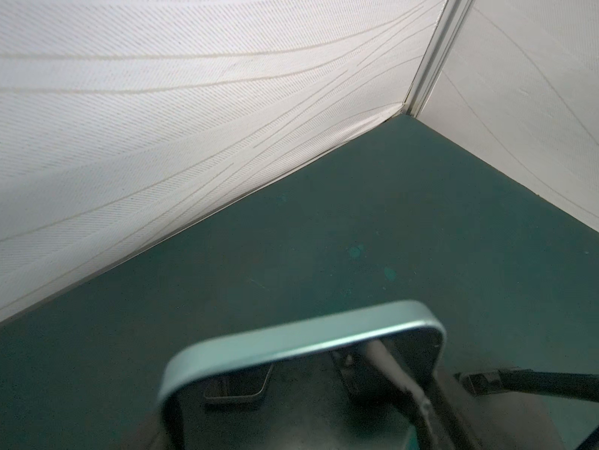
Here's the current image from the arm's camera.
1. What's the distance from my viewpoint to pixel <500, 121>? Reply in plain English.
In camera coordinates, pixel <500, 121> has a depth of 0.417 m.
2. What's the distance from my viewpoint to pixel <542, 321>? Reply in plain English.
In camera coordinates, pixel <542, 321> has a depth of 0.261 m.
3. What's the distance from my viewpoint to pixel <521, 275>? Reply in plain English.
In camera coordinates, pixel <521, 275> has a depth of 0.291 m.
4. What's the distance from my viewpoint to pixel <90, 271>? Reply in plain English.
In camera coordinates, pixel <90, 271> has a depth of 0.255 m.
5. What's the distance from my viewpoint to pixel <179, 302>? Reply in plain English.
In camera coordinates, pixel <179, 302> has a depth of 0.240 m.
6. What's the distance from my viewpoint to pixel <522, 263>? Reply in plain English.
In camera coordinates, pixel <522, 263> has a depth of 0.301 m.
